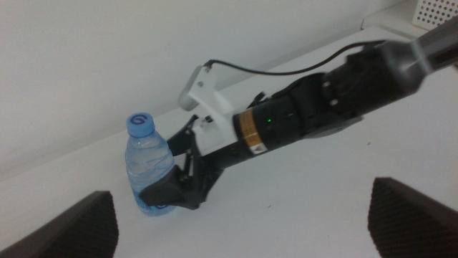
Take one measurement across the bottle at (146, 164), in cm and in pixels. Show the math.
True size ≈ 6.4 cm
Endpoints: (126, 164), (174, 164)
Size in pixels = 174 - 126 = 48 px
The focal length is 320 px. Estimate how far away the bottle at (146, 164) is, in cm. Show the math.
Depth = focal length × true size / size in pixels = 320 × 6.4 / 48 = 42.7 cm
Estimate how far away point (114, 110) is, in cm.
65.7
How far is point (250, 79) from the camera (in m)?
0.751
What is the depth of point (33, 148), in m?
0.602
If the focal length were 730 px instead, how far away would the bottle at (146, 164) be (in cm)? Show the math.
Depth = focal length × true size / size in pixels = 730 × 6.4 / 48 = 97.3 cm
